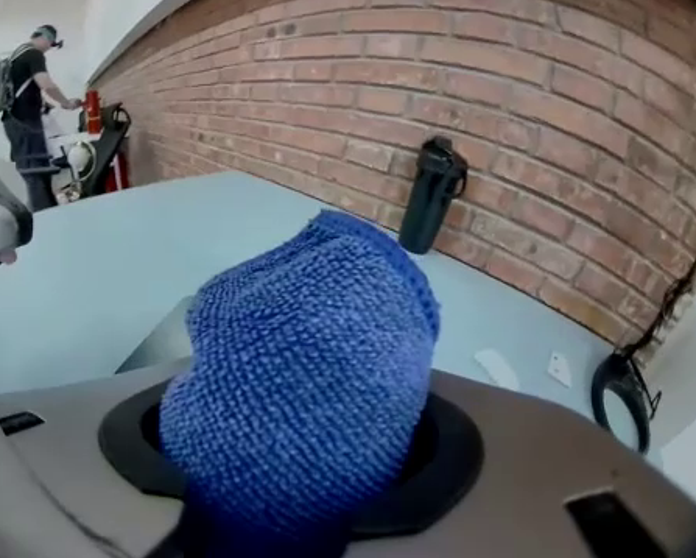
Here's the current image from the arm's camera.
What depth does the camera see point (195, 100) at?
[A] 275 mm [B] 419 mm [C] 976 mm [D] 640 mm
D
How far back from the lens is point (140, 144)?
[A] 1461 mm [B] 1043 mm [C] 2046 mm
B
What distance separates point (181, 169) from the camera?
[A] 879 mm [B] 3836 mm [C] 8012 mm [D] 1836 mm
A
I'd like the distance from the camera to point (358, 21).
[A] 329 mm [B] 87 mm [C] 169 mm [D] 641 mm
A
what's the real distance point (125, 161) to point (358, 21)
[A] 2259 mm [B] 3929 mm
A
Need to know if point (125, 161) is further from the camera than point (305, 181).
[A] Yes [B] No
A
